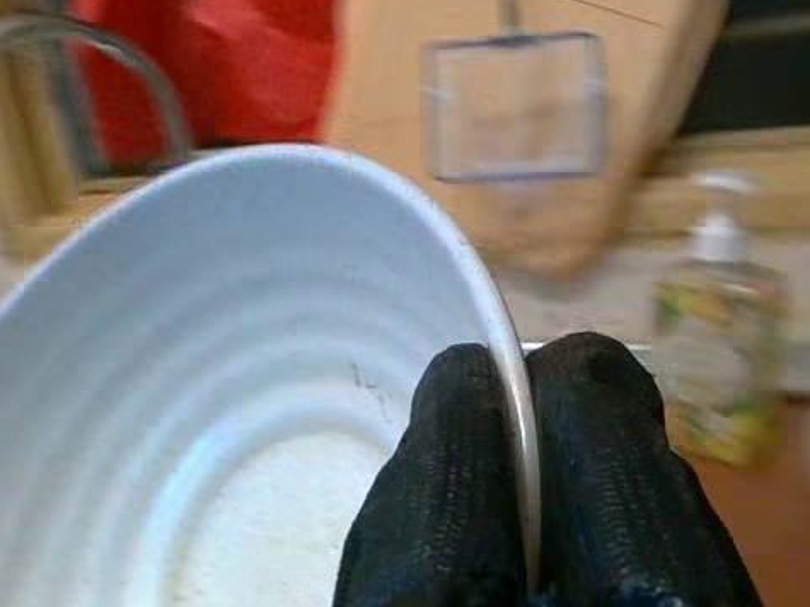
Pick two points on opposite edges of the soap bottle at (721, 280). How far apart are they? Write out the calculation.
True size ≈ 18.1 cm
Edges: (721, 173), (721, 459)
Apparent size = 459 − 173 = 286 px
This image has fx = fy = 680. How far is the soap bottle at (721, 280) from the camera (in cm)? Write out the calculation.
Distance = focal length × true size / apparent size = 680 × 18.1 / 286 = 43.0 cm
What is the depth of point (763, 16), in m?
0.54
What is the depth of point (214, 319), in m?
0.17
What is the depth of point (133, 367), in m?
0.17
